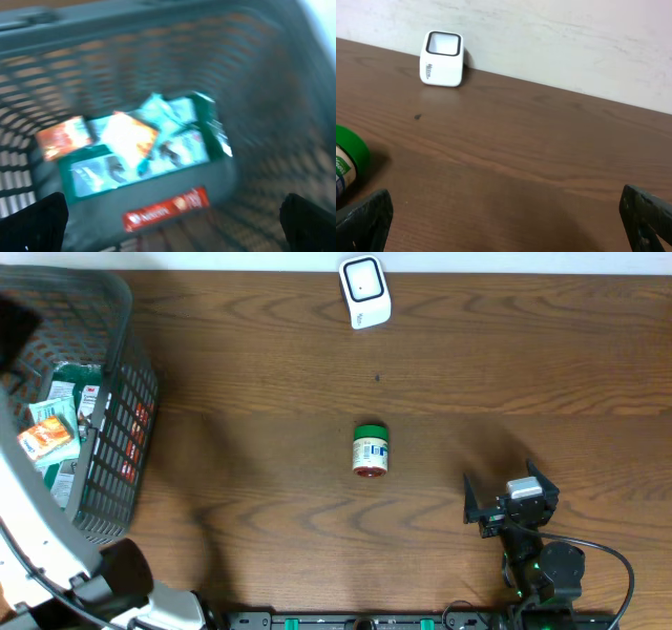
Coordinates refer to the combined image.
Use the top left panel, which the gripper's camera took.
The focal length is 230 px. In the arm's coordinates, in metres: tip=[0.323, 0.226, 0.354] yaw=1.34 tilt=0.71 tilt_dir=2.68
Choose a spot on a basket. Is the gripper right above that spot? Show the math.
Basket: at (158, 56)
Spot straight below the gripper: (136, 187)
Gap right in the picture ≈ 0.014 m
Gap up in the picture ≈ 0.176 m
Picture right, in the arm's axes = (cos(yaw), sin(yaw)) = (cos(1.34), sin(1.34)) = (0.229, 0.973)
Picture up, in the arm's axes = (-sin(yaw), cos(yaw)) = (-0.973, 0.229)
Move = gap right × picture right + gap up × picture up = 0.014 × (0.229, 0.973) + 0.176 × (-0.973, 0.229) = (-0.168, 0.054) m
Target = tip + move = (0.323, 0.226) + (-0.168, 0.054) = (0.155, 0.280) m
Distance to move = √((-0.168)² + 0.054²) = 0.176 m
Lined up (within 0.02 m)? 0.176 ≥ 0.02, so no
